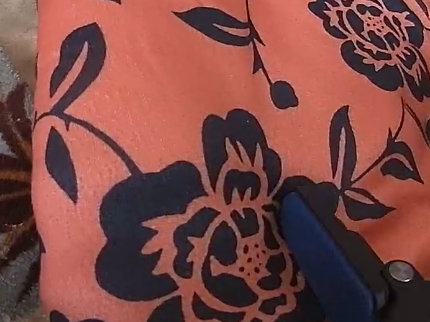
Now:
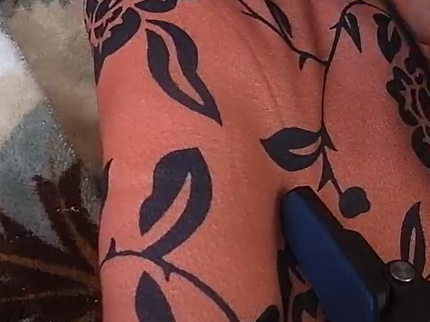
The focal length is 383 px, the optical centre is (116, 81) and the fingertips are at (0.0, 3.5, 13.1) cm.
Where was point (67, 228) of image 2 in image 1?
[14, 136]
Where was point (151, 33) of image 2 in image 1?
out of view
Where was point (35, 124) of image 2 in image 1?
out of view
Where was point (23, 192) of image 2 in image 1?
out of view
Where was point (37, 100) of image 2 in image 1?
out of view
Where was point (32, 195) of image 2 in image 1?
out of view
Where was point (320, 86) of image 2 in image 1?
out of view
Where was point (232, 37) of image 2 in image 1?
out of view
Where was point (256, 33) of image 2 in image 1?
out of view
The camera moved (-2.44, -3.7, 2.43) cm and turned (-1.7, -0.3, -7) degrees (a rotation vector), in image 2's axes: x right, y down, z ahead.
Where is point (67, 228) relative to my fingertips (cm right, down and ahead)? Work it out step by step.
Match in image 1: (14, 136)
Lens distortion: large, but it has little effect on this depth
With the camera's turn undone = (14, 136) rotated by (1.7, 0.3, 7) degrees = (11, 112)
Shift in y = 112 - 228 = -116 px
Pixels from centre = 112 - 81 = 31 px
Depth = (focal length · move down - pixels from centre · move ahead) / shift = (383 · (-3.7) - 31 · 2.43) / (-116) = (-1417.1 - 75.33) / (-116) = -1492.43 / (-116) = 12.9 cm
Right of the camera ≈ -1.8 cm
Down from the camera ≈ 5.3 cm
Offset = (right, down, depth) - fingertips = (-1.8, 5.3, 12.9) - (0.0, 3.5, 13.1) = (-1.8, 1.8, -0.2) cm
Between the fingers? maybe
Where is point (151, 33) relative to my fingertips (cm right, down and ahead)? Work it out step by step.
Match in image 1: out of view, so can't triangulate
Estimated depth ≈ 11.6 cm
Right of the camera = (x - centre x) · depth / focal length = (151 - 116) · 11.6 / 383 = 1.1 cm
Down from the camera = (y - centre y) · depth / focal length = (33 - 81) · 11.6 / 383 = -1.5 cm
Offset = (right, down, depth) - fingertips = (1.1, -1.5, 11.6) - (0.0, 3.5, 13.1) = (1.1, -5.0, -1.5) cm
Between the fingers? no
